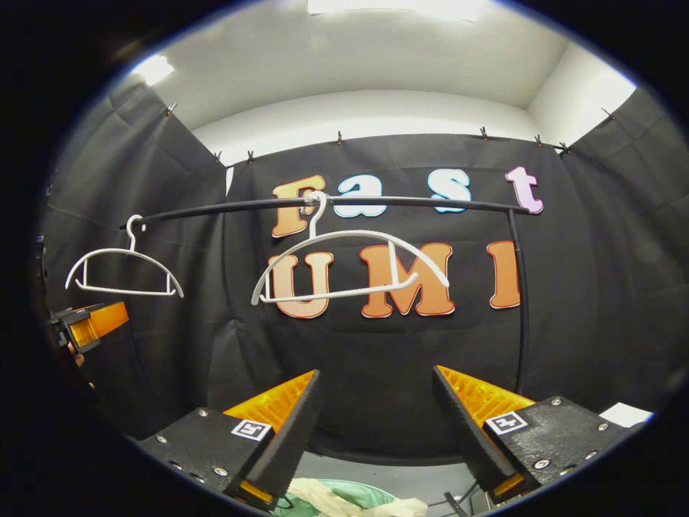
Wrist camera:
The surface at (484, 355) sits 0.75 m from the camera.
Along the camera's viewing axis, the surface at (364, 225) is 0.99 m out.
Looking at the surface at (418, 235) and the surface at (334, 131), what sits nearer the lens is the surface at (418, 235).
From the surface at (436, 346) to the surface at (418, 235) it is 0.54 m.
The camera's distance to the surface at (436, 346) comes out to 0.82 m.
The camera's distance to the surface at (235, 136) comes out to 1.58 m.
